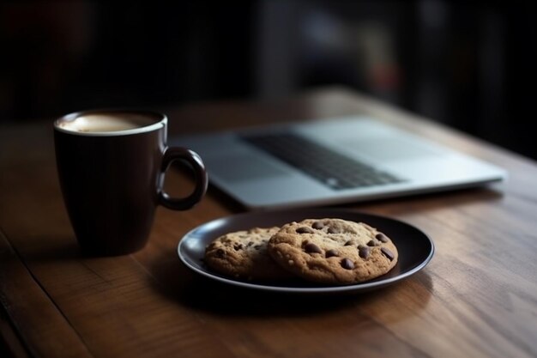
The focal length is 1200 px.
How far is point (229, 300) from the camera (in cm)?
81.0
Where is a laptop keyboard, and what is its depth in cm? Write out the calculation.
Location: (320, 160)
Edges: (241, 136), (399, 181)
Size in pixels = √((399 - 241)² + (181 - 136)²) = 164 px
True size ≈ 15.1 cm
Distance = focal length · true size / size in pixels = 1200 · 15.1 / 164 = 110.5 cm
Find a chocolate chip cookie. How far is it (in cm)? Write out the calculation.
Location: (333, 250)
Edges: (268, 245), (396, 257)
Size in pixels = √((396 - 268)² + (257 - 245)²) = 129 px
True size ≈ 8.6 cm
Distance = focal length · true size / size in pixels = 1200 · 8.6 / 129 = 80.0 cm
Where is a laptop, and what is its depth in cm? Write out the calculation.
Location: (331, 162)
Edges: (169, 142), (503, 170)
Size in pixels = √((503 - 169)² + (170 - 142)²) = 335 px
True size ≈ 30.9 cm
Distance = focal length · true size / size in pixels = 1200 · 30.9 / 335 = 110.7 cm
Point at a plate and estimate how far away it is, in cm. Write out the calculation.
Location: (392, 227)
Edges: (179, 245), (433, 250)
Size in pixels = √((433 - 179)² + (250 - 245)²) = 254 px
True size ≈ 18.5 cm
Distance = focal length · true size / size in pixels = 1200 · 18.5 / 254 = 87.4 cm
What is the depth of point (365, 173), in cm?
106.1
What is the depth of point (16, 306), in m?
0.82
